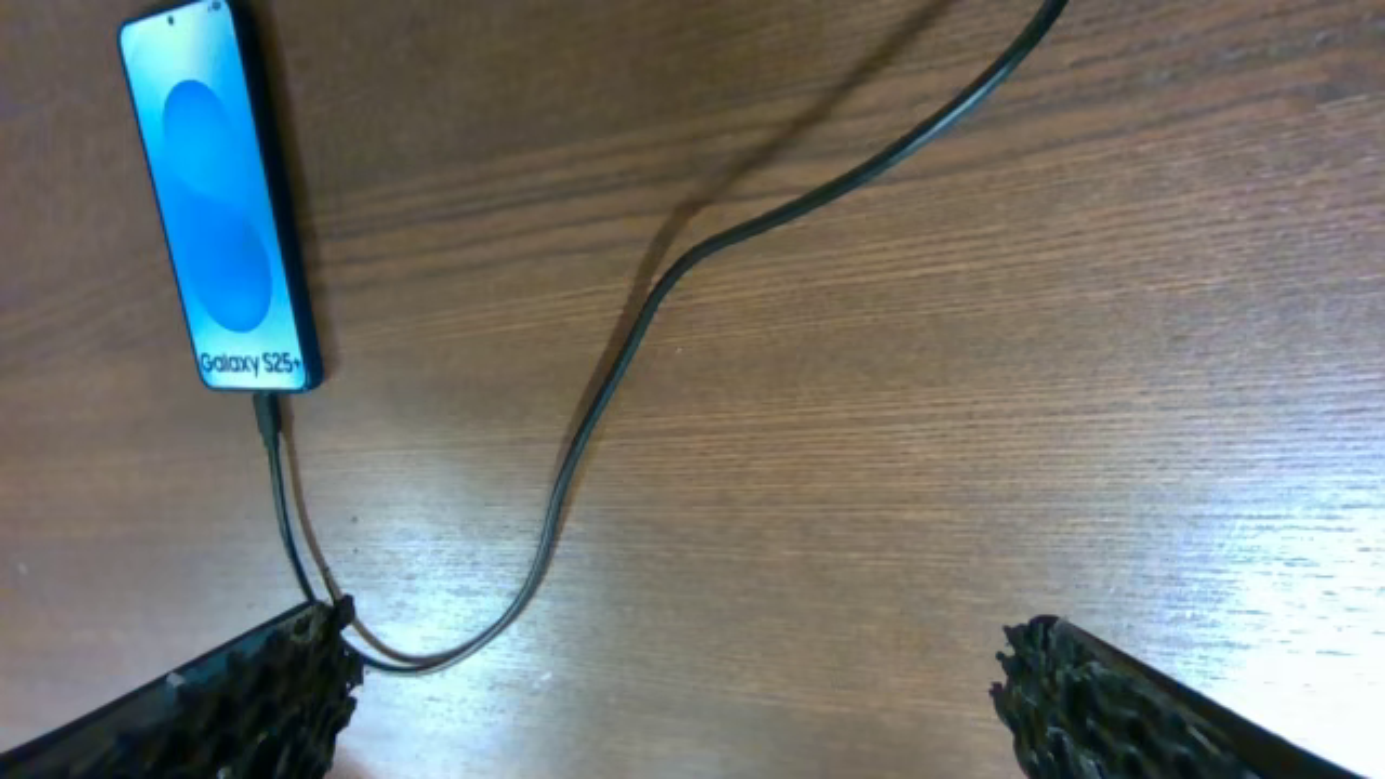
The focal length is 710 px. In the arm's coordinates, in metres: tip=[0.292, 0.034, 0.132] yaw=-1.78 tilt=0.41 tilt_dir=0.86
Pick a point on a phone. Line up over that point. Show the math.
Phone: pixel (195, 76)
Spot straight below the gripper: (848, 401)
Offset right in the picture ≈ -0.269 m
Offset up in the picture ≈ 0.113 m
Picture right, in the arm's axes = (cos(yaw), sin(yaw)) = (cos(-1.78), sin(-1.78)) = (-0.208, -0.978)
Picture up, in the arm's axes = (-sin(yaw), cos(yaw)) = (0.978, -0.208)
Move = offset right × picture right + offset up × picture up = -0.269 × (-0.208, -0.978) + 0.113 × (0.978, -0.208) = (0.166, 0.240) m
Target = tip + move = (0.292, 0.034) + (0.166, 0.240) = (0.458, 0.274) m
Distance to move = √(0.166² + 0.240²) = 0.292 m
Already lined up (within 0.02 m)? 0.292 ≥ 0.02, so no
